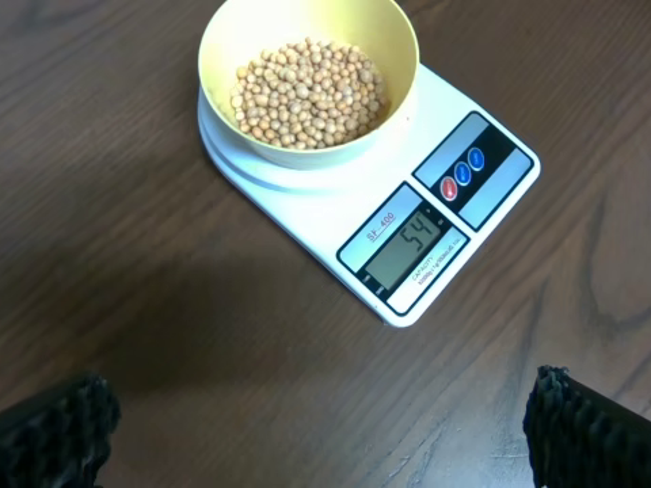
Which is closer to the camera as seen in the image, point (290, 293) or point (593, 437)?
point (593, 437)

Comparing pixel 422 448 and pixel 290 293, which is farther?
pixel 290 293

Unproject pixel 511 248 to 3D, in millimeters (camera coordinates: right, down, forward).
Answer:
(121, 3, 286)

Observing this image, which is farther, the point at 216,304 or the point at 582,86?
the point at 582,86

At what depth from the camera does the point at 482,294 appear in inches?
10.85

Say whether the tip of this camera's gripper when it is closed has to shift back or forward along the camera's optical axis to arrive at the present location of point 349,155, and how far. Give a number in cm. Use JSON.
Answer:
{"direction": "forward", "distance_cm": 14.3}

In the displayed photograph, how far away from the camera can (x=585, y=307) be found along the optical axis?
273 mm

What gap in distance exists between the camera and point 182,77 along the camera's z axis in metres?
0.33

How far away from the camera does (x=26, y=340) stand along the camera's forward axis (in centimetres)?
26.5

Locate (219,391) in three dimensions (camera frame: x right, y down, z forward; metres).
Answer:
(-0.062, 0.086, 0.256)

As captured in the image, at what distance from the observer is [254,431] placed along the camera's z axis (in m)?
0.25

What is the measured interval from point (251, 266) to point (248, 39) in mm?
139

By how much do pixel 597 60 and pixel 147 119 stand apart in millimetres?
343

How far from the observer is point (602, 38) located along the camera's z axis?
34.4 centimetres

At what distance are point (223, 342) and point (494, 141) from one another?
0.22m

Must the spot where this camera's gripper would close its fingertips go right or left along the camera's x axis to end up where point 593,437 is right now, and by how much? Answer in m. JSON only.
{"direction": "right", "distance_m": 0.047}

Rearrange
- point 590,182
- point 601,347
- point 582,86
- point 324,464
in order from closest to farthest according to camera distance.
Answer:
point 324,464
point 601,347
point 590,182
point 582,86

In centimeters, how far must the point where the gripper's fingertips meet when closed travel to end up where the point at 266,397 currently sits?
17.2

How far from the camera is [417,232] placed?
0.27 metres

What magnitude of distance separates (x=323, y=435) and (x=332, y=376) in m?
0.03

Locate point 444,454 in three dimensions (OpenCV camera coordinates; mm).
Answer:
(66, 118, 245)

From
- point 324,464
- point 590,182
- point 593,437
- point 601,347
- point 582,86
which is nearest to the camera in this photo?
point 593,437

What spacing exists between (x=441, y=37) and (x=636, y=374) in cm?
27.1

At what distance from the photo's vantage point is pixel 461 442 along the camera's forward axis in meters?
0.25

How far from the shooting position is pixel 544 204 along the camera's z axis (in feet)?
0.97

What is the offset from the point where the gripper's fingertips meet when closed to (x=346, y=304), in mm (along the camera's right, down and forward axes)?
(14, 3, 178)

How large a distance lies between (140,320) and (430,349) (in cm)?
17.7
